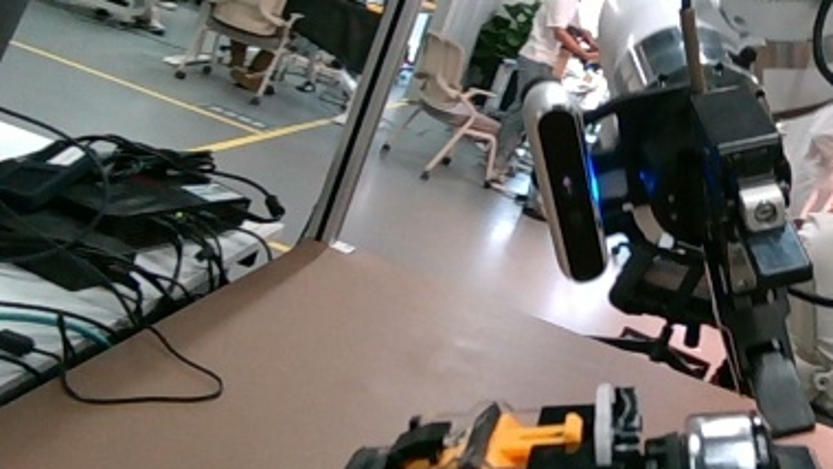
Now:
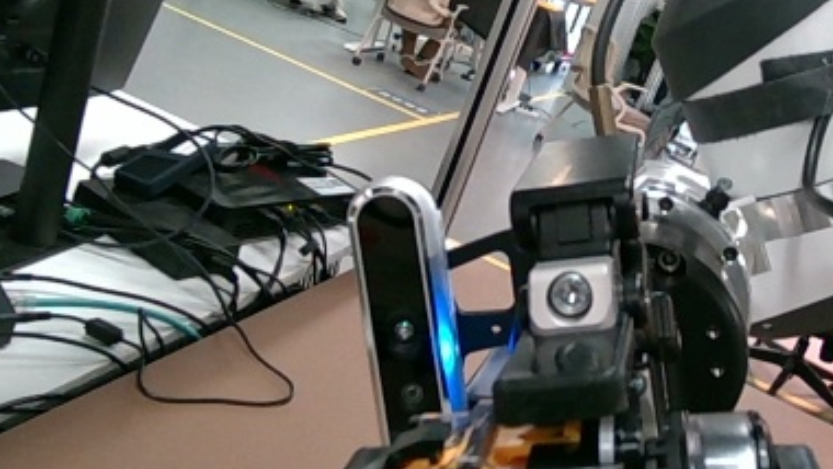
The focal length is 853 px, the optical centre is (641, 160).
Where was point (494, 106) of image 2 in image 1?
[384, 101]
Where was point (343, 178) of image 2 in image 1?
[227, 185]
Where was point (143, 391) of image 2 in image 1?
[71, 394]
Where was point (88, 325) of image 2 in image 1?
out of view
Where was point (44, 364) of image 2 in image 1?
out of view
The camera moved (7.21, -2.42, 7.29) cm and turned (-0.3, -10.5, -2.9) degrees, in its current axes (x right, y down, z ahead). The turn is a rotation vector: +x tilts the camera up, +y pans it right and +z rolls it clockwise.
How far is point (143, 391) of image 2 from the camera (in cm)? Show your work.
Same point in image 1: (71, 394)
Lens distortion: small
Corrected for the turn = (71, 394) rotated by (0.3, 10.5, 2.9) degrees = (265, 344)
Disparity in x = 265 − 143 = 122 px
Pixels from centre = 265 − 641 = -376 px
Depth = (focal length × move right − pixels from centre × move ahead) ÷ disparity = (853 × 7.21 − (-376) × 7.29) ÷ 122 = (6150.13 − (-2741.04)) ÷ 122 = 8891.17 ÷ 122 = 72.9 cm
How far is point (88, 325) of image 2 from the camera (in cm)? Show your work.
Same point in image 1: out of view, so can't triangulate
Estimated depth ≈ 78.2 cm
